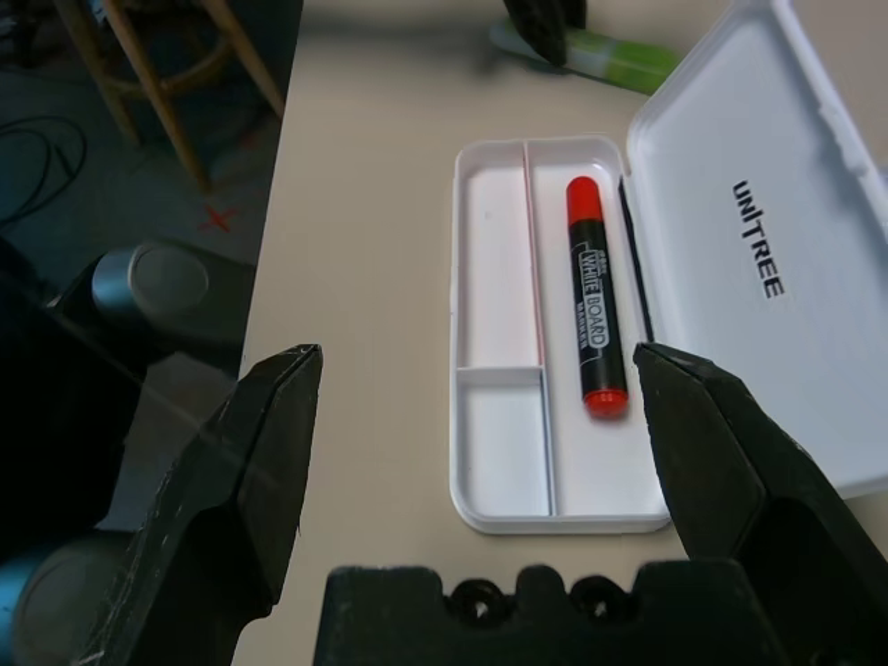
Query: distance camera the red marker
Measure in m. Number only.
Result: 0.214
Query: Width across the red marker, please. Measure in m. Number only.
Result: 0.015
